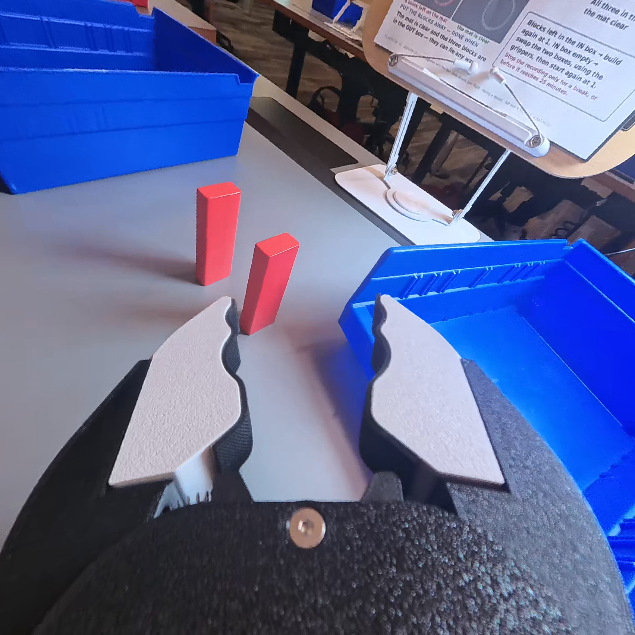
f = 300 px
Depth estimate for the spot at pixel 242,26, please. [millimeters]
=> Somewhere near 3960 mm.
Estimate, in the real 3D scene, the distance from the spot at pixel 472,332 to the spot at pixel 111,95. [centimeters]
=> Best guess: 42.9 cm.
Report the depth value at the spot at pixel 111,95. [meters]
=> 0.265 m.
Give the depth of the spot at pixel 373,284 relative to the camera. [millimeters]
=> Close to 233 mm.
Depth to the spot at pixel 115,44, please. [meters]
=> The camera is 0.395 m from the spot at pixel 115,44.
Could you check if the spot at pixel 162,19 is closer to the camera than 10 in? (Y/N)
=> N
